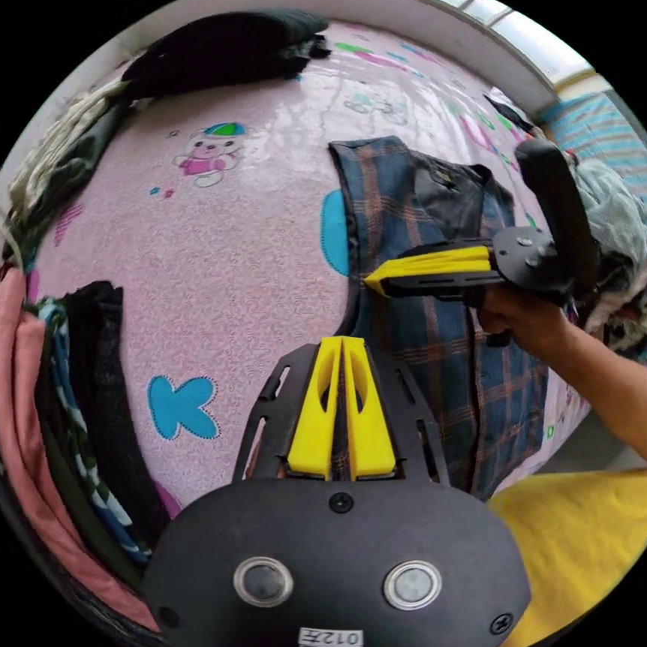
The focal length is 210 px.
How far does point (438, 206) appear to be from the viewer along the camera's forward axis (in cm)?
26.2

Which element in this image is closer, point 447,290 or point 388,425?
point 388,425

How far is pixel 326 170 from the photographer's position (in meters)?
0.24

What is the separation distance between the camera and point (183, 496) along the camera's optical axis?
179 millimetres

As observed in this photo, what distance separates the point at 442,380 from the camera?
0.23 metres

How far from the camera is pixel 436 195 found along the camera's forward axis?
263 mm

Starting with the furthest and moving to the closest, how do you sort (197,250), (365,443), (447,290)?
1. (197,250)
2. (447,290)
3. (365,443)

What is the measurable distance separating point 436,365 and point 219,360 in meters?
0.25

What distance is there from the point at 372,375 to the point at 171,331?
215 millimetres

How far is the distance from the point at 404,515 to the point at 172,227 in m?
0.31

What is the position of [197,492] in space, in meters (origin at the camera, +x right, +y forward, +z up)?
(-0.165, 0.184, -0.206)

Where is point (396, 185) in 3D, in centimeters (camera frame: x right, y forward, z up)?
(9.6, 24.3, 18.9)

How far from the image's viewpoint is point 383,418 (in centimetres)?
7.3

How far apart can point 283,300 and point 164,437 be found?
0.22 m

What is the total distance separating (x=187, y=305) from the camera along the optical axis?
0.20 m

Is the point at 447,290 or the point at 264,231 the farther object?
the point at 264,231

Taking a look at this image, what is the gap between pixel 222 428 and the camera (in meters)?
0.20

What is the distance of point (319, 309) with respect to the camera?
225mm

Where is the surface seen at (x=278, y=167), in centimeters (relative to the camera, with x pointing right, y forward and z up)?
(-5.9, 22.7, 19.9)

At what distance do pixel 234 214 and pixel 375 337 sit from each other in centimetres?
21.3

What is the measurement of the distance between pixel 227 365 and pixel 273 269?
0.367 ft

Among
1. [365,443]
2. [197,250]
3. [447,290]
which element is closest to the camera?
[365,443]

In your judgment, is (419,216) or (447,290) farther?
(419,216)
